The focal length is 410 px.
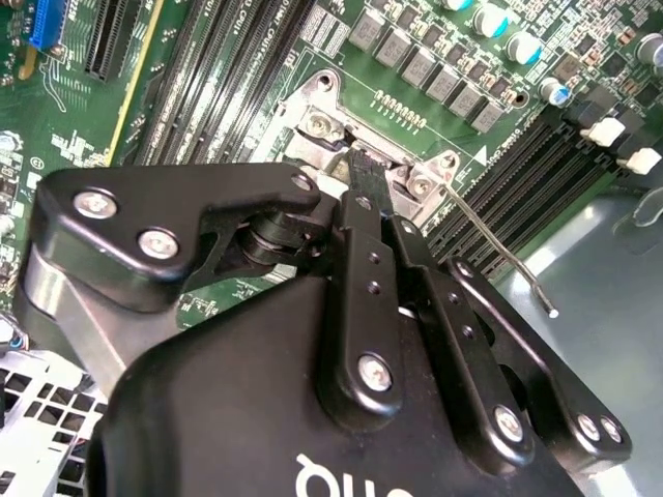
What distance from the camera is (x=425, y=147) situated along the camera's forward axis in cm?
16.1

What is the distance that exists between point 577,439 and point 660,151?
0.130 metres

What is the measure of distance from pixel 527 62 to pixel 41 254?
0.145 meters

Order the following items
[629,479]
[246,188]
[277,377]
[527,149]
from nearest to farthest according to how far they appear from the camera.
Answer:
1. [277,377]
2. [246,188]
3. [629,479]
4. [527,149]

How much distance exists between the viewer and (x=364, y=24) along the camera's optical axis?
12.9 centimetres

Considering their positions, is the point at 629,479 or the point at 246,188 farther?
the point at 629,479

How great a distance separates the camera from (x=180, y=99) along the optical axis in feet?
0.485

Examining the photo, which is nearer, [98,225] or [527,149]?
[98,225]

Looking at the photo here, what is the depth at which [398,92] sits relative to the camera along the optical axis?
14.8cm

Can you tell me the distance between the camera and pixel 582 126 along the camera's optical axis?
5.34 inches

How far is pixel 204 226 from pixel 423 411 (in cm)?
5.8

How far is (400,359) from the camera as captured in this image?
0.074m

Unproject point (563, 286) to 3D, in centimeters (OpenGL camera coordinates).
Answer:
(10.0, -1.7, -17.5)

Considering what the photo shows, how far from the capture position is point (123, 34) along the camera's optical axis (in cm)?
13.2

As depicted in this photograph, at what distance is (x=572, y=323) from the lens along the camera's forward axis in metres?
0.163

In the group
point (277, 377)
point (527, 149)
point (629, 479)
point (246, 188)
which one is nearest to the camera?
point (277, 377)

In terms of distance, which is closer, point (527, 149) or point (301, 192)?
point (301, 192)

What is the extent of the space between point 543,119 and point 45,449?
1.018ft

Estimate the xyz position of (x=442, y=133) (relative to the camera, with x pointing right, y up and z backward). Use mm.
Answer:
(44, 44, -157)

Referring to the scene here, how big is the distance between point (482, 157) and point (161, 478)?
0.154 metres

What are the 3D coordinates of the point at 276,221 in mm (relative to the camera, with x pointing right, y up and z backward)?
(-15, 7, -114)

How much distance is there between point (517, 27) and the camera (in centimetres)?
13.5

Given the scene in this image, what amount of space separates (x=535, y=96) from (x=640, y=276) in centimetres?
7.6
